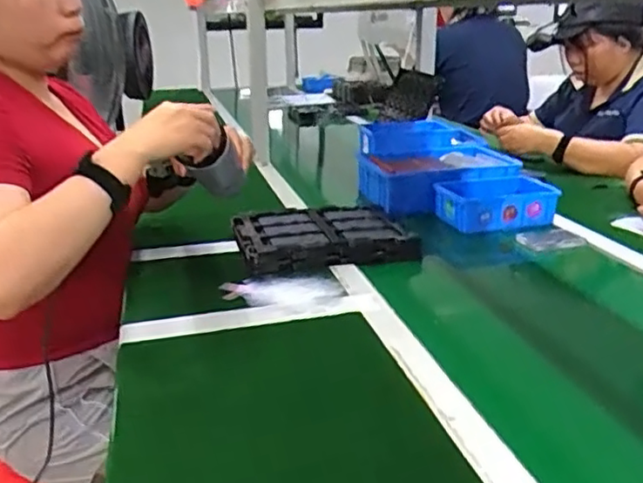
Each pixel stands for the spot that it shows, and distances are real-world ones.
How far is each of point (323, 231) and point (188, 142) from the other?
1.125 ft

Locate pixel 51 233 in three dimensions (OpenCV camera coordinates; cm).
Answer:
(-30.2, -0.9, 72.3)

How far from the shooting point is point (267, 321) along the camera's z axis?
84.0cm

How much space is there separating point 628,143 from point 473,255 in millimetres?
620

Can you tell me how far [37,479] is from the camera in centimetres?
93.3

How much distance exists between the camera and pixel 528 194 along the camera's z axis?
116.9 cm

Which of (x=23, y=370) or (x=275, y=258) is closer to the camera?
(x=23, y=370)

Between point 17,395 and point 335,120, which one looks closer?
point 17,395

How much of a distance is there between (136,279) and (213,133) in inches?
11.04

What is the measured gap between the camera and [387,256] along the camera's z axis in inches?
40.08

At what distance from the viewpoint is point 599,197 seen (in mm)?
1447

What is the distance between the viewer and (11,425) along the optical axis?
90.1cm

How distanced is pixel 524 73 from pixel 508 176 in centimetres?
152.0

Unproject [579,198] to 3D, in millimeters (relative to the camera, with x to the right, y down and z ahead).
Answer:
(584, -98, 1459)

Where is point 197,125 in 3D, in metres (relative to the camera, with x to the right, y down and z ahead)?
(-0.160, -0.150, 0.832)

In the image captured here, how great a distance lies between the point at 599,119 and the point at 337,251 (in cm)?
98.5

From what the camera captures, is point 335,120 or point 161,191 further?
point 335,120

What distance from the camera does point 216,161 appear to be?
89.4 centimetres

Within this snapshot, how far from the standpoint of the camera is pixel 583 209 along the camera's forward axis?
57.24 inches

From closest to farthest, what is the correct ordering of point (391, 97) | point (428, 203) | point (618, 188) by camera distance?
1. point (428, 203)
2. point (618, 188)
3. point (391, 97)

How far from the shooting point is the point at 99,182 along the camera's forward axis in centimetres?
76.1

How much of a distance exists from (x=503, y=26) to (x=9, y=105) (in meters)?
1.974

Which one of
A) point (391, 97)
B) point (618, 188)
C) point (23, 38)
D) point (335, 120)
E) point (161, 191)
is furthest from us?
point (335, 120)
